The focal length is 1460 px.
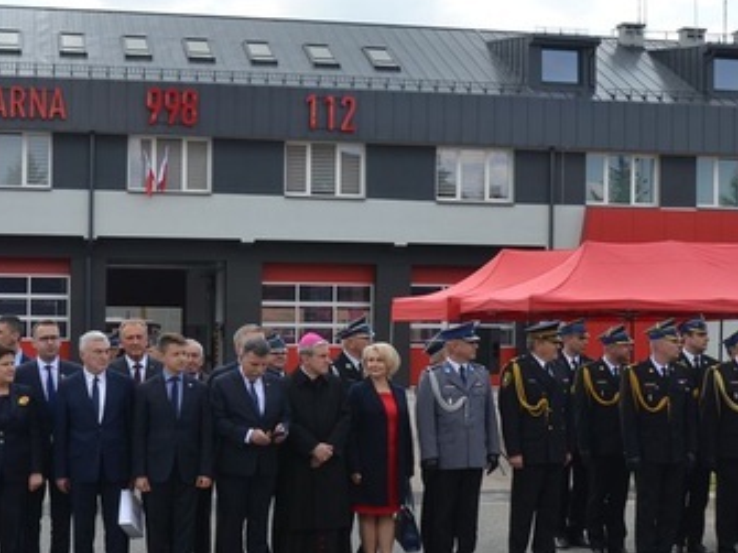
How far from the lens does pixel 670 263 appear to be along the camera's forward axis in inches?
865

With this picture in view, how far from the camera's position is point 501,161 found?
44.3 m

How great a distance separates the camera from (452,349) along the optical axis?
38.3ft

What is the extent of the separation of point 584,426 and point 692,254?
10302 millimetres

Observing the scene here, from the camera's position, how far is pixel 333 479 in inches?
428

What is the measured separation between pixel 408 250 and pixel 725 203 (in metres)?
10.1

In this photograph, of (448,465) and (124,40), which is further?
(124,40)

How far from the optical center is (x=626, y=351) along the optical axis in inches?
513

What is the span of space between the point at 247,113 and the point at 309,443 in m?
32.0

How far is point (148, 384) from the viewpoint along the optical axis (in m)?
10.4

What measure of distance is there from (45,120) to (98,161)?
6.14 ft

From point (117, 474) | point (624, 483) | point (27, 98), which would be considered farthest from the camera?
point (27, 98)

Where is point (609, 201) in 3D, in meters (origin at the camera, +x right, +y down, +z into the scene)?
(7.32, -2.28, 45.09)

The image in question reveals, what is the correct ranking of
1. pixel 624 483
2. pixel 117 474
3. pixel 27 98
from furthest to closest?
pixel 27 98 → pixel 624 483 → pixel 117 474

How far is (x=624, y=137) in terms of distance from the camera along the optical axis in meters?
44.8

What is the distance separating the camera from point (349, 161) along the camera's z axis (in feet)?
142

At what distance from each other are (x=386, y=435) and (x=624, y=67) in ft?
130

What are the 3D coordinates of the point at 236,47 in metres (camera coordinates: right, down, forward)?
(-4.14, -7.15, 45.75)

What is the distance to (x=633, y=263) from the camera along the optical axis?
71.8ft

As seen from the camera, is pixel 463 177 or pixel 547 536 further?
pixel 463 177

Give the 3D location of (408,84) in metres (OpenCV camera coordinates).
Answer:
(1.19, -5.80, 44.55)

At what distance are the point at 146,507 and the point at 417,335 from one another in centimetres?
3377

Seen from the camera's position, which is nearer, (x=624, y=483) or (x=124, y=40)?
(x=624, y=483)
